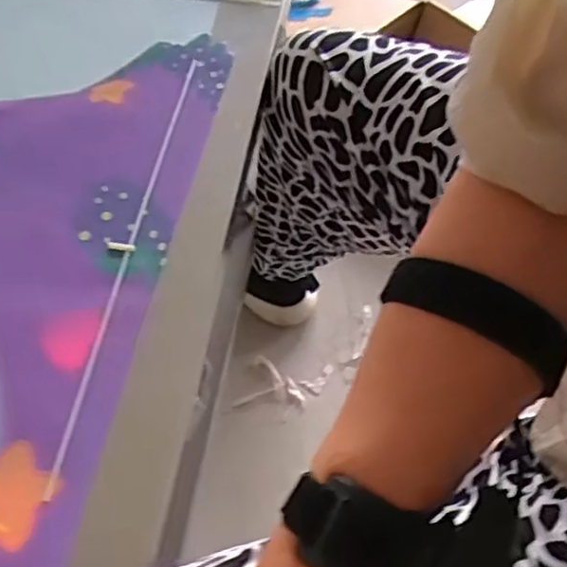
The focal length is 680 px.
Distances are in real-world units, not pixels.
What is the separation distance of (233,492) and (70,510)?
43.4 cm

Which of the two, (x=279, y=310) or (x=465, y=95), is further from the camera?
(x=279, y=310)

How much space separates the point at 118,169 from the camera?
514mm

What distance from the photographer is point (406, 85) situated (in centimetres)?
48.8

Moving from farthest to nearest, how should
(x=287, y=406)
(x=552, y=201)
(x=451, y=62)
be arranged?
1. (x=287, y=406)
2. (x=451, y=62)
3. (x=552, y=201)

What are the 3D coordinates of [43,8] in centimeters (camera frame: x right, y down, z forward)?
(-21.7, -24.8, 62.7)

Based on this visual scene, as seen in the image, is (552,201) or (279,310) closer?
(552,201)

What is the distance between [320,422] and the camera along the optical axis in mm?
872

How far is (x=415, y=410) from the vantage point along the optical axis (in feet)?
0.825

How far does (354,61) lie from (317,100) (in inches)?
1.54

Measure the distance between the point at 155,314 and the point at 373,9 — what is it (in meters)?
0.895

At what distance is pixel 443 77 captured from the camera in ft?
1.591

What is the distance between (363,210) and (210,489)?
0.427 meters

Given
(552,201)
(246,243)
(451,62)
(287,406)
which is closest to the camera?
(552,201)

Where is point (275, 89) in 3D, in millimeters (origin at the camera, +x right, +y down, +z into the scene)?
(-6, -157, 557)

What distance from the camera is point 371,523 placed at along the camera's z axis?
259mm

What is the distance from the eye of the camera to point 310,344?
930mm

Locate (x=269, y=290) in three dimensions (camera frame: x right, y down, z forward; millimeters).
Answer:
(-18, 10, 894)

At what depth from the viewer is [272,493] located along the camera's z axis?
807 mm

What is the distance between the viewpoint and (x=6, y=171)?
51.4cm

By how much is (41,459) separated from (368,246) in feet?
1.216

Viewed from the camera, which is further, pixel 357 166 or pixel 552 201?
pixel 357 166
